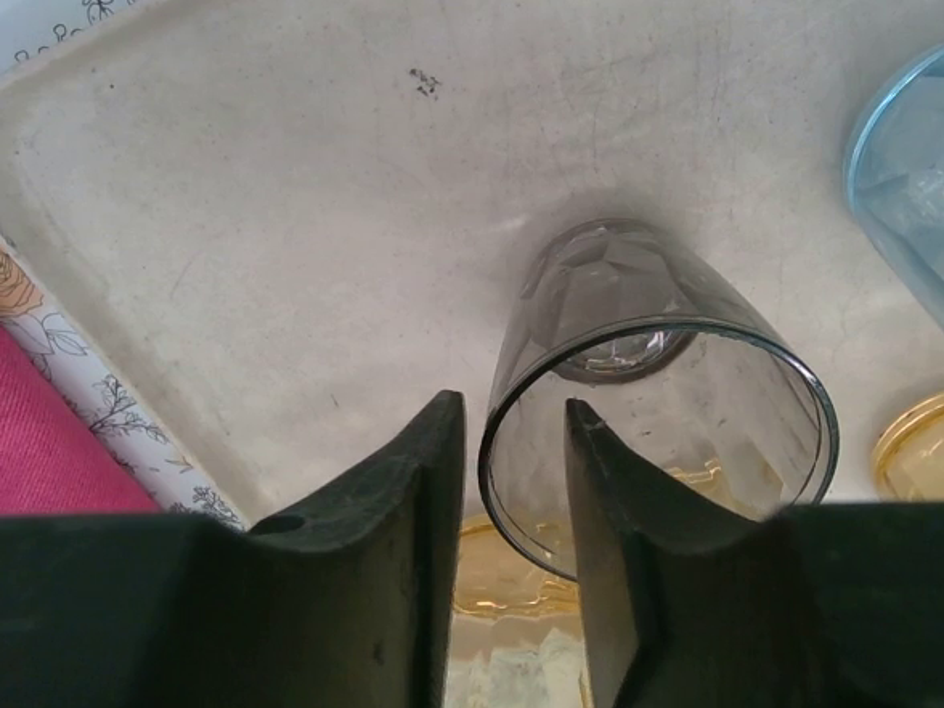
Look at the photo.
1. If this image were projected onto a see-through screen, is the bright pink cloth @ (55, 467) on the right or left for viewers on the projector's side?
Left.
2. If a spotlight crossed the photo starting at the left edge, would it light the bright pink cloth @ (55, 467) after or before lighting the centre?
Before.
